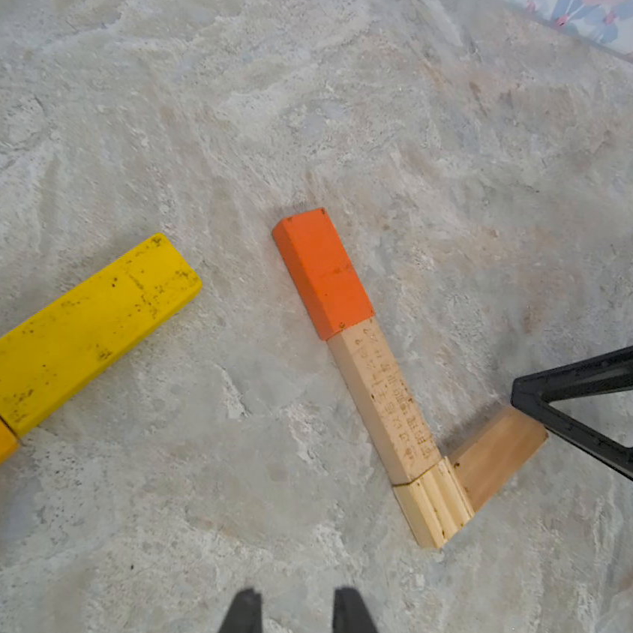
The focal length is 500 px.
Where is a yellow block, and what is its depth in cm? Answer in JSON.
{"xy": [82, 332], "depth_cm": 19.1}
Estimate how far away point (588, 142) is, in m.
0.45
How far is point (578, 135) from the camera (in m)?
0.45
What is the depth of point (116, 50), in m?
0.26
